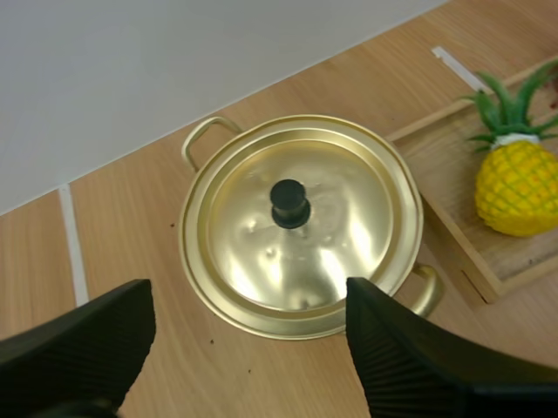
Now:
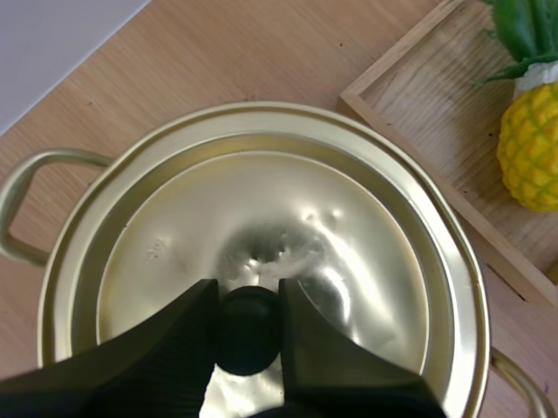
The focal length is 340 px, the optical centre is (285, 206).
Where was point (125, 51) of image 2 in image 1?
[221, 110]
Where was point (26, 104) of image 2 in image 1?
[157, 132]
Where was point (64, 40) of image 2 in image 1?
[189, 98]
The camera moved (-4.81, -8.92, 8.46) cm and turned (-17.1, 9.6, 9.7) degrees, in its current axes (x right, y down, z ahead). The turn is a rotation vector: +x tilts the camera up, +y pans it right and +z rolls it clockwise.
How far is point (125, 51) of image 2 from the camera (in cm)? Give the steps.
In image 1: (221, 110)
Lens distortion: small
With the camera's turn undone = (221, 110) rotated by (17.1, -9.6, -9.7) degrees = (117, -2)
Parallax in y = -2 - 51 = -53 px
Pixels from centre = -2 - 206 = -208 px
Depth = (focal length * move down - pixels from centre * move ahead) / parallax = (340 * (-8.92) - (-208) * 8.46) / (-53) = (-3032.8 - (-1759.68)) / (-53) = -1273.12 / (-53) = 24.0 cm
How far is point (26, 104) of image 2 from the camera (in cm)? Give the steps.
In image 1: (157, 132)
Lens distortion: small
With the camera's turn undone = (157, 132) rotated by (17.1, -9.6, -9.7) degrees = (43, 36)
Parallax in y = 36 - 104 = -68 px
Pixels from centre = 36 - 206 = -170 px
Depth = (focal length * move down - pixels from centre * move ahead) / parallax = (340 * (-8.92) - (-170) * 8.46) / (-68) = (-3032.8 - (-1438.2)) / (-68) = -1594.6 / (-68) = 23.4 cm
